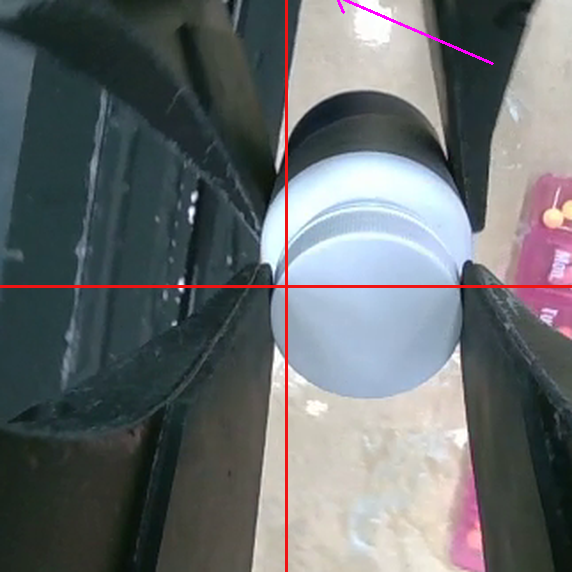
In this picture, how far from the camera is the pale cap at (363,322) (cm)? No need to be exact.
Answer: 14 centimeters.
